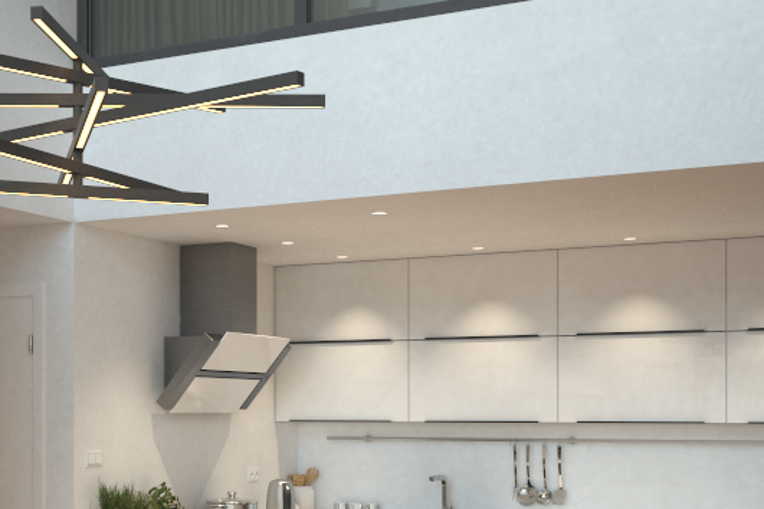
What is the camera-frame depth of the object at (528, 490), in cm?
727.9
